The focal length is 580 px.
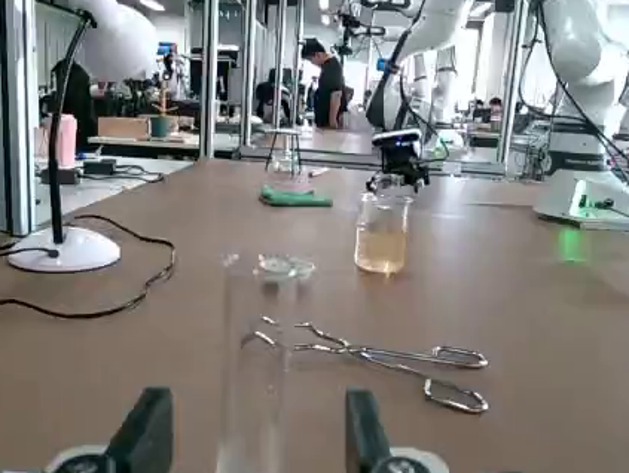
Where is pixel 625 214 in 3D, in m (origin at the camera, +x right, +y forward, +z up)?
(0.628, 1.187, 0.044)

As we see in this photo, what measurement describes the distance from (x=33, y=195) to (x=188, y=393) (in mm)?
534

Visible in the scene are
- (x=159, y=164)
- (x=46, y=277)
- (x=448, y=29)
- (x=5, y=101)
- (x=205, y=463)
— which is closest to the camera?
(x=205, y=463)

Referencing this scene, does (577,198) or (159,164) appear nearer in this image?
(577,198)

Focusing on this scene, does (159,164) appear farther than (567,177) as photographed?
Yes

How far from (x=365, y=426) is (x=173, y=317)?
0.477 meters

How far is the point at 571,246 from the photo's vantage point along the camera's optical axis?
1.025 meters

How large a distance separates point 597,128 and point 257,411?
125.3 centimetres

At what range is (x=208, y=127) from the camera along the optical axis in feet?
6.559

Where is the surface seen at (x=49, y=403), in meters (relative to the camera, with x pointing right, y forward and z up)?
(-0.187, 0.400, -0.118)

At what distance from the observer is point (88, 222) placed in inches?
37.06

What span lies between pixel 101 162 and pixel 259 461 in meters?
1.607

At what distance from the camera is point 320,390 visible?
451 millimetres

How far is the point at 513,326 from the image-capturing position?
61.9 cm

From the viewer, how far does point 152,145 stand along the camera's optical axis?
101.92 inches

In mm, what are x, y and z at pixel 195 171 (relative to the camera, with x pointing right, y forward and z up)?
(-344, 1654, 187)

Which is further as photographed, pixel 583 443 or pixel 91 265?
pixel 91 265

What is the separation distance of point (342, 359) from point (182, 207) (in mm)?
711

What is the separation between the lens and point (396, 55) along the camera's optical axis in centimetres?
145.1

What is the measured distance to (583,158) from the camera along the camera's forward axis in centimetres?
123.6

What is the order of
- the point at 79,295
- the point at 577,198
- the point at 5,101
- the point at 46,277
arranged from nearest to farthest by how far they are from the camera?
the point at 79,295, the point at 46,277, the point at 5,101, the point at 577,198

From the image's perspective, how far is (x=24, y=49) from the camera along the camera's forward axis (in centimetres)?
77.5

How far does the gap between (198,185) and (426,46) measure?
655mm
